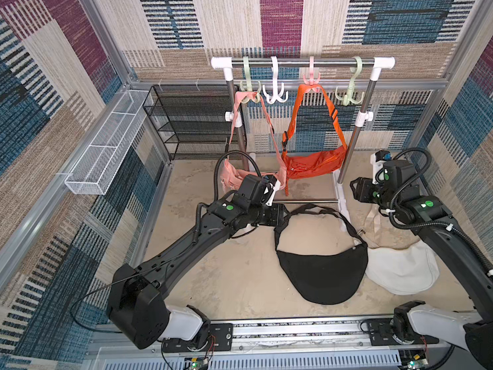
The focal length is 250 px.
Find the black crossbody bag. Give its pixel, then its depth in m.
(327, 278), 0.829 m
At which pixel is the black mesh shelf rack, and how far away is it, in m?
(197, 114), 1.092 m
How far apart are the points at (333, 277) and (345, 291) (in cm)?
5.4
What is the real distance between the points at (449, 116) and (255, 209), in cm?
84.1
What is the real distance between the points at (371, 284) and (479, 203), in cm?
44.7
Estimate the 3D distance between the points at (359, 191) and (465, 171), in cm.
48.3
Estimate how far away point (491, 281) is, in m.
0.419
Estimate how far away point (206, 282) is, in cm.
85.6
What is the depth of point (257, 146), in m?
1.233
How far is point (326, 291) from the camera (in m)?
0.808
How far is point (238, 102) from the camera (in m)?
0.701
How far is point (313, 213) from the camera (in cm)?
100.6
